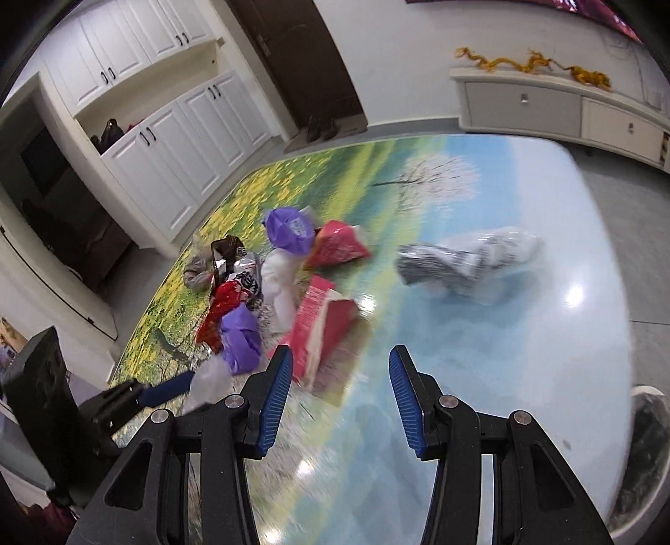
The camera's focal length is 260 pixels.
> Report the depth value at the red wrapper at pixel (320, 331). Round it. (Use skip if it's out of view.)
Around 0.16 m
